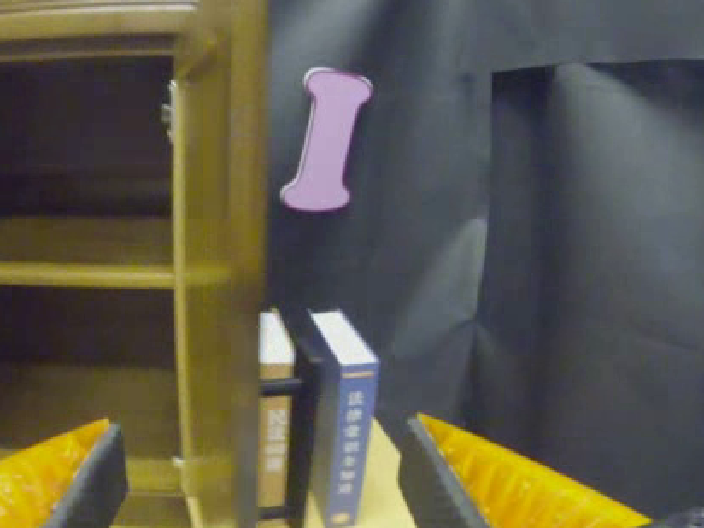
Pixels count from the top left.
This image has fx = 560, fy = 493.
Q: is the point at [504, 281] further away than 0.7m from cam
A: Yes.
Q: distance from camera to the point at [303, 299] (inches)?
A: 44.5in.
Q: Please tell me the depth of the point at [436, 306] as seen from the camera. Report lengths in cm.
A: 123.7cm.
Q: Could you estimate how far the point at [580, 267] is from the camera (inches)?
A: 33.4in.
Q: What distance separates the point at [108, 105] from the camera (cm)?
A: 78.8cm.
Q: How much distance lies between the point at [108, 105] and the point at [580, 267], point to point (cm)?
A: 83.0cm.
